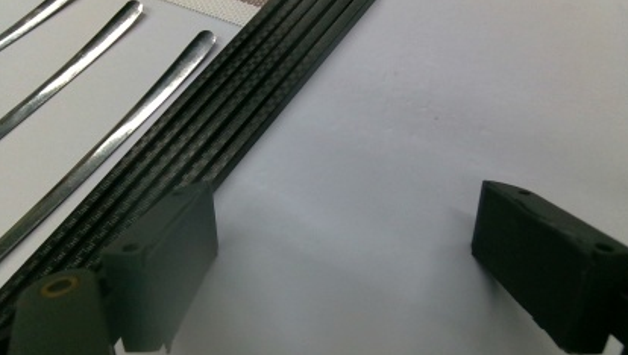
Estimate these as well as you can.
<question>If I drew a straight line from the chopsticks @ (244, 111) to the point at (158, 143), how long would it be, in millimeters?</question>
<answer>33 millimeters</answer>
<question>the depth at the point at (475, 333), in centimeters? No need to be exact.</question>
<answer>9 centimeters</answer>
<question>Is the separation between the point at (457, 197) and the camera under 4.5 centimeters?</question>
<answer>No</answer>
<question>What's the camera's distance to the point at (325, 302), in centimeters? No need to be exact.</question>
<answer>10 centimeters</answer>
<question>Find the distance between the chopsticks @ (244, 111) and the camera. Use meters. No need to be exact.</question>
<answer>0.12 meters</answer>
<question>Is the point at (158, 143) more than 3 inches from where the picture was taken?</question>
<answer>Yes</answer>
